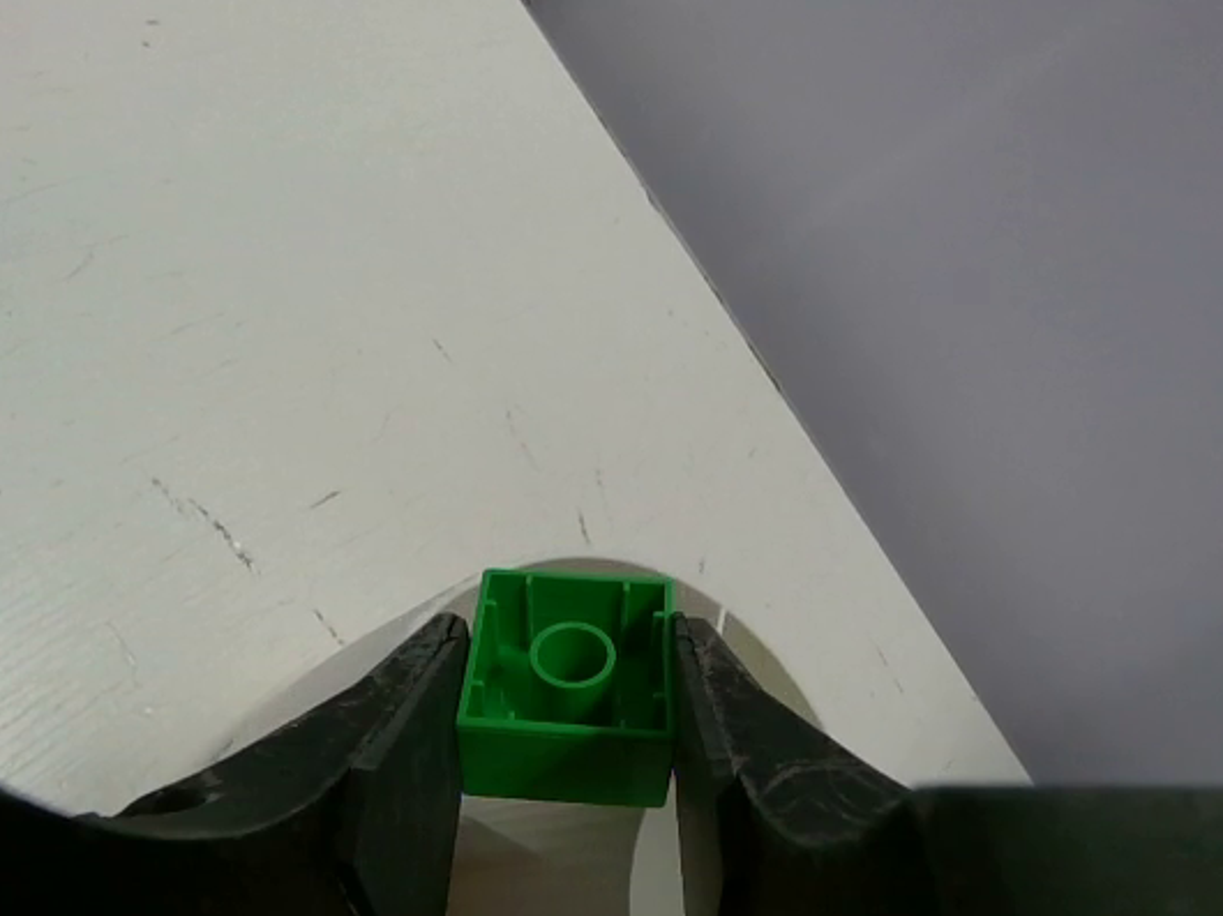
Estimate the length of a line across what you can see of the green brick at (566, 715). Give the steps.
Real size ≈ 3.6 cm
Endpoints: (562, 800), (573, 576)
Size in the image = √((573 − 562)² + (800 − 576)²) = 224 px
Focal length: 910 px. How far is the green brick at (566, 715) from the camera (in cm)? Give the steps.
Depth = focal length × real size ÷ size in the image = 910 × 3.6 ÷ 224 = 14.6 cm
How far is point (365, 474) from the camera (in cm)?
27.4
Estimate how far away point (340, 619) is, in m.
0.252
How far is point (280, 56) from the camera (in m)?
0.307
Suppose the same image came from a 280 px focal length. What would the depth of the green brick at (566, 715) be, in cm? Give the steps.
Depth = focal length × real size ÷ size in the image = 280 × 3.6 ÷ 224 = 4.5 cm
